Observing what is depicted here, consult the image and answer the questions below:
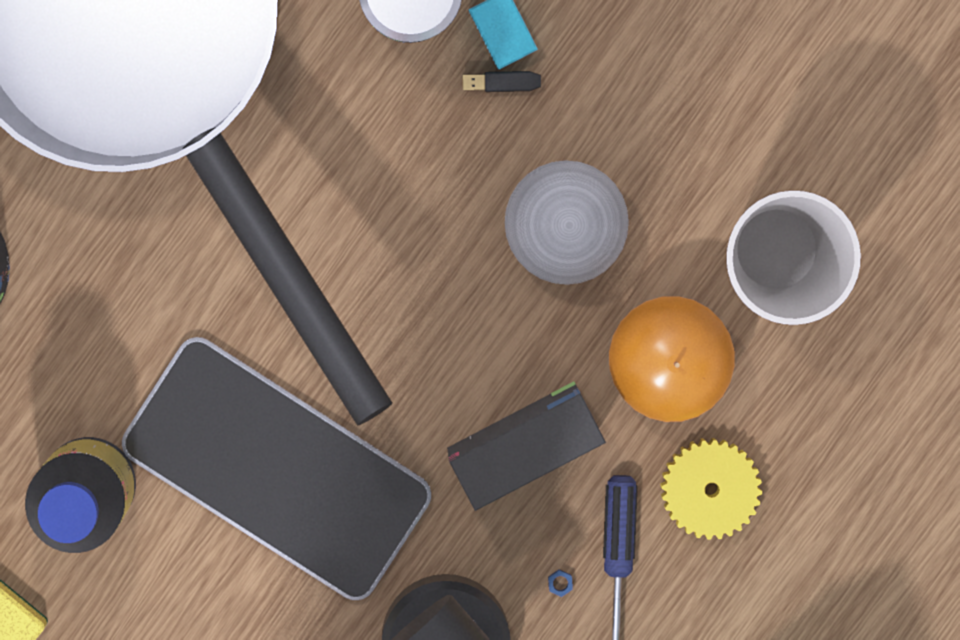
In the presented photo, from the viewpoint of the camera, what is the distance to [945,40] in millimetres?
2061

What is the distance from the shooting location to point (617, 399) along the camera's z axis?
2.071 meters

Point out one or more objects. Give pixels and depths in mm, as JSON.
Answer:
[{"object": "nut", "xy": [564, 590], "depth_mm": 2071}, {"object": "bottle", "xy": [80, 495], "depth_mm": 1930}]

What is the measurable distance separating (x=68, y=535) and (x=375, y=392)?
0.174 meters

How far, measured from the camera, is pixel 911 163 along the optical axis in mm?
2065

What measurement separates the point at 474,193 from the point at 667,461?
0.182m

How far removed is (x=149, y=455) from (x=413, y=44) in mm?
267

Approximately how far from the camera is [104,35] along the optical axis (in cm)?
204.6

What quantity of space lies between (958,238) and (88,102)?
0.482m

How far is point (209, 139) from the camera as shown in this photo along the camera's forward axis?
1961 mm

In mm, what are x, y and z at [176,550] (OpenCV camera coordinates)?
(-167, 127, 2071)

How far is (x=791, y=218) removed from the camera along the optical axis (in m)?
2.062

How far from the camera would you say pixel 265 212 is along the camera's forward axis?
1.960 meters

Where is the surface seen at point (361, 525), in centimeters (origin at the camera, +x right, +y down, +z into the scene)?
(-6.5, 11.3, 206.4)

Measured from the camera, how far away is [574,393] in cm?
200.9
